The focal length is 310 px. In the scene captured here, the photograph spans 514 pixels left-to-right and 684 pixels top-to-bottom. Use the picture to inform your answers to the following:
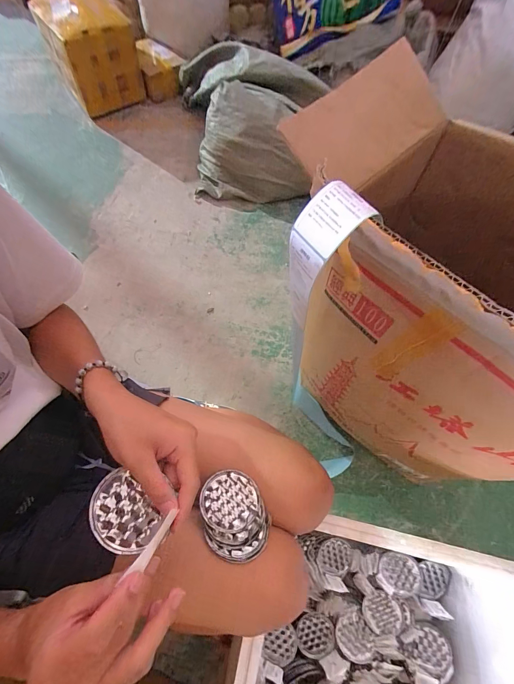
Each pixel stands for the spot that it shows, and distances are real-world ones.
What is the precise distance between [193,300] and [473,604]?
0.979 m

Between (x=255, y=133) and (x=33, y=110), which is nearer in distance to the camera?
(x=255, y=133)

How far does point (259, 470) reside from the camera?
0.413 m

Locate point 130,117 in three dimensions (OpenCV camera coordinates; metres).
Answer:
(-0.545, -0.927, 1.410)

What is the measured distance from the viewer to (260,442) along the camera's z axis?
443 millimetres

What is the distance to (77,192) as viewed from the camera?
1.254m

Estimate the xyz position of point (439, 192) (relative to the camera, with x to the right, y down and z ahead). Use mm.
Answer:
(320, -257, 623)

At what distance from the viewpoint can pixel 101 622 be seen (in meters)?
0.187

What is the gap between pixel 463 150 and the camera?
542 mm

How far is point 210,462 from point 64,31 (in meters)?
1.700

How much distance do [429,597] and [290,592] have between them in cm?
46.5

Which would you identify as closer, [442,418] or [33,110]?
[442,418]

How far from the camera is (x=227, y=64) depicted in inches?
48.31

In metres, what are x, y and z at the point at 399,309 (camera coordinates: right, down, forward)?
(0.180, -0.035, 0.425)

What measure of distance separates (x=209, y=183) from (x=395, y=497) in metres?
1.212

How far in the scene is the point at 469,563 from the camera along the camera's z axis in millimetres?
480

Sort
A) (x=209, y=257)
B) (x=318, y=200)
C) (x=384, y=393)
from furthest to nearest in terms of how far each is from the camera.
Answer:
(x=209, y=257)
(x=384, y=393)
(x=318, y=200)

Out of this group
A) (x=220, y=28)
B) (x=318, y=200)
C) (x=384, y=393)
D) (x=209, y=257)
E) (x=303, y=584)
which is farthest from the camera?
(x=220, y=28)

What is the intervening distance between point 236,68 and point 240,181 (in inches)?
15.31

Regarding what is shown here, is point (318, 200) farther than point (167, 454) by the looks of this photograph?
Yes

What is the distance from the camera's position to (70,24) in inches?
49.84

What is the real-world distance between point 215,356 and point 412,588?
70.9cm

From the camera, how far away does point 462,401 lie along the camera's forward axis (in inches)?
17.13
